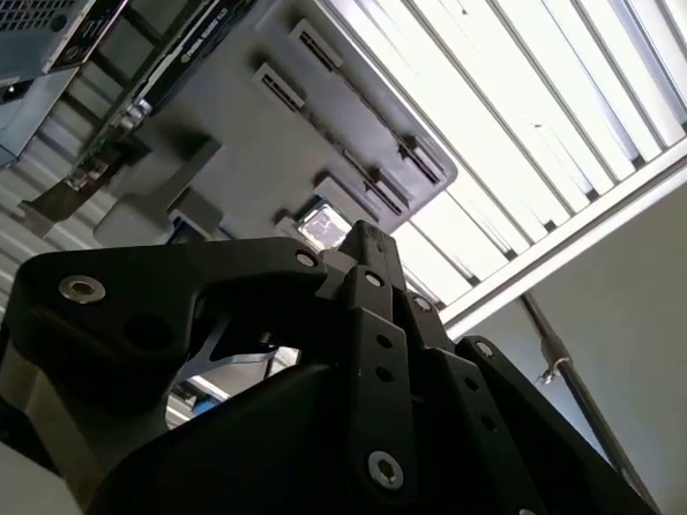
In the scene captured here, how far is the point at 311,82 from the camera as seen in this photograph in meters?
0.318

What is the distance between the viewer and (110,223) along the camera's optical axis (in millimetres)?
223

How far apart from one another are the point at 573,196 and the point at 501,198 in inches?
2.31

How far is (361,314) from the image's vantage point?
0.096m

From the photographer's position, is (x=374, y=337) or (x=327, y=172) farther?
(x=327, y=172)

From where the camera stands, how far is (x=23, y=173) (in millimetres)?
364

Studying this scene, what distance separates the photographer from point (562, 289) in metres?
0.546

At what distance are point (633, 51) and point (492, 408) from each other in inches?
13.12

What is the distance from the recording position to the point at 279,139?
33.8 cm

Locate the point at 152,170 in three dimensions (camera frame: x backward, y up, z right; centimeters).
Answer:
(-35.2, 6.7, -14.6)

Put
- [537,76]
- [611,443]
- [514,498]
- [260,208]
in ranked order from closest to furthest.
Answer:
[514,498]
[537,76]
[260,208]
[611,443]

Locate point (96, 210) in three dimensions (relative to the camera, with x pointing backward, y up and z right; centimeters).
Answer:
(-38.0, 3.9, -20.5)

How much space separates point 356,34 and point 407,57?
1.49 inches

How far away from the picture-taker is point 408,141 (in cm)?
33.7

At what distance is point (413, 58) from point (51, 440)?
31.1 cm

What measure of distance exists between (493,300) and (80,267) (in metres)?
0.387

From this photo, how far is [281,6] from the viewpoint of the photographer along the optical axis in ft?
0.968

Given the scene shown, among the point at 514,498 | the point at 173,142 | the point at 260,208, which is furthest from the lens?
the point at 260,208

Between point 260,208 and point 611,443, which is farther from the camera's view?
point 611,443

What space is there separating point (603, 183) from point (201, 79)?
316 mm

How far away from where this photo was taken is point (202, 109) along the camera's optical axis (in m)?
0.329

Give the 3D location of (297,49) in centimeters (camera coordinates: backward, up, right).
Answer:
(-30.7, 13.9, -3.1)

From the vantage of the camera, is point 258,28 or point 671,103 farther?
point 671,103
